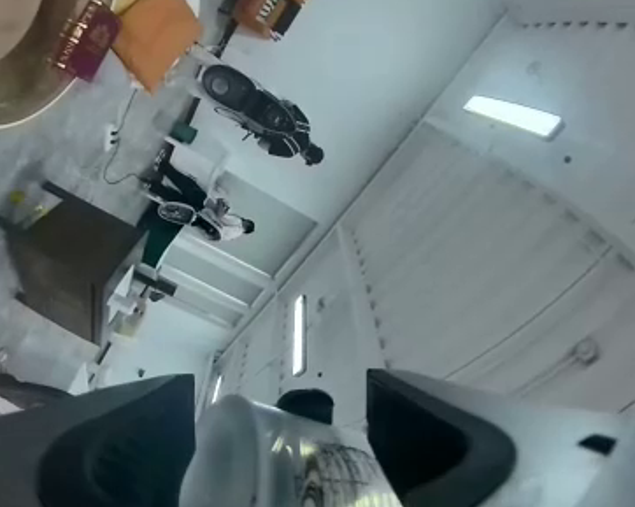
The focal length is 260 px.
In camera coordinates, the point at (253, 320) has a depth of 5.65m.
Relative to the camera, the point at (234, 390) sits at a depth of 4.76m.
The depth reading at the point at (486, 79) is 2.73m.
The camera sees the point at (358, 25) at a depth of 2.65m.
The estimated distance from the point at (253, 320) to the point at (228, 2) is 5.55m.
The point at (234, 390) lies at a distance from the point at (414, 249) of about 4.32m.
